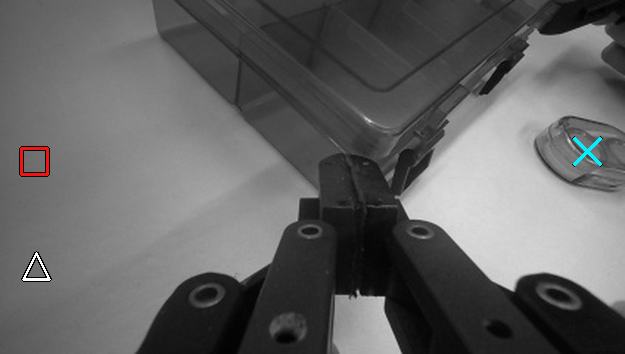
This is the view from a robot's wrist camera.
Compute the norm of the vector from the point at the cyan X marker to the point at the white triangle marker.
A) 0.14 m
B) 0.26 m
B) 0.26 m
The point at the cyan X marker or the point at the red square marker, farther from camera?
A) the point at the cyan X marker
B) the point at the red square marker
A) the point at the cyan X marker
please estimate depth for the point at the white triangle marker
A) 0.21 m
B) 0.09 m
B) 0.09 m
